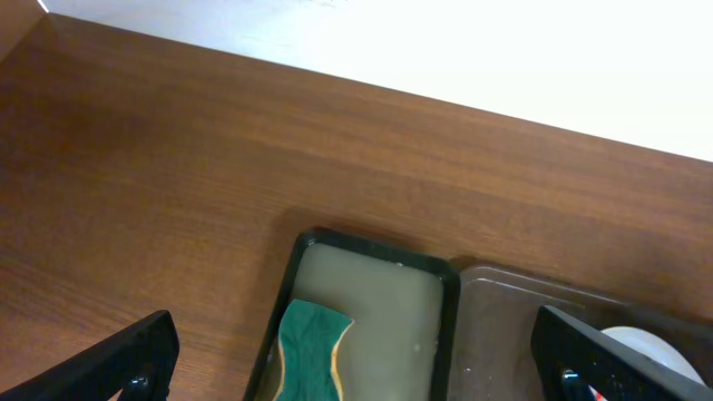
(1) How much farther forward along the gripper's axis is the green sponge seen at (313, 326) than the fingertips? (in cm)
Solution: about 20.5 cm
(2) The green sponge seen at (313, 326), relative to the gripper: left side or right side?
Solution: left
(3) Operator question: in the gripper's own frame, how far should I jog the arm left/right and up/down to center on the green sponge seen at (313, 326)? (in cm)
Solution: left: 4.5 cm, down: 20.7 cm
